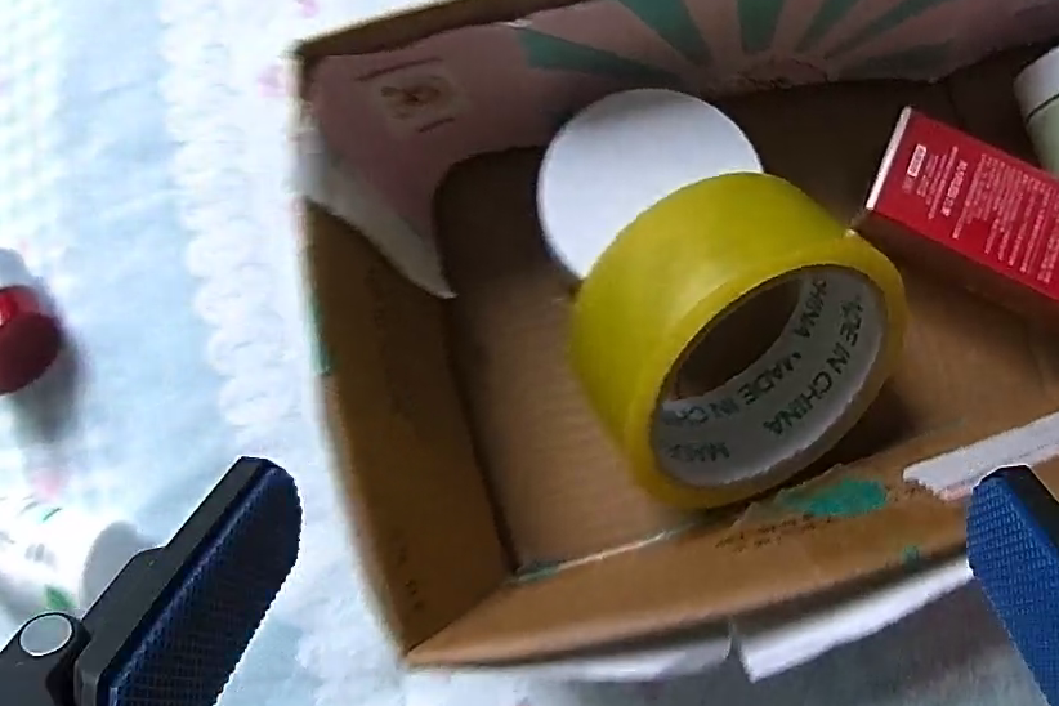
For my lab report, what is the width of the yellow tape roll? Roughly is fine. Around 0.09 m across.
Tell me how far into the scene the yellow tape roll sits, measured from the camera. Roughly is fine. Estimated at 0.21 m.
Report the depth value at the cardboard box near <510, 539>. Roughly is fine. It's about 0.27 m away.
